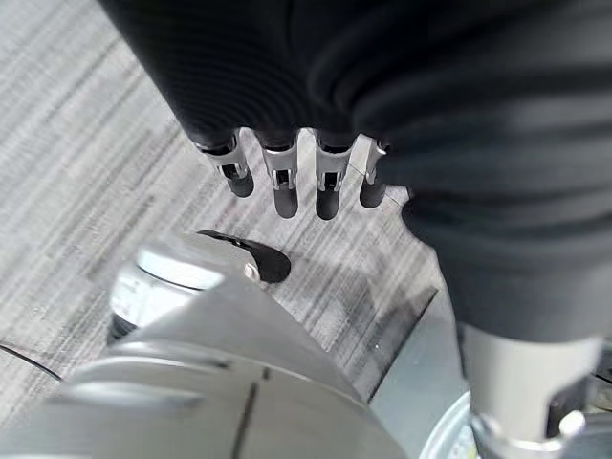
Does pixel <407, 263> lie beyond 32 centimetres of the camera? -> yes
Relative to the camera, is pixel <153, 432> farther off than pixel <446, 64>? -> yes
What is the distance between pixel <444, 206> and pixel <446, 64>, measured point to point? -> 3 centimetres
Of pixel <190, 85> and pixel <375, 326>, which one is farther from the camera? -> pixel <375, 326>
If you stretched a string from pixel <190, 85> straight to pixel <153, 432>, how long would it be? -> 11 centimetres
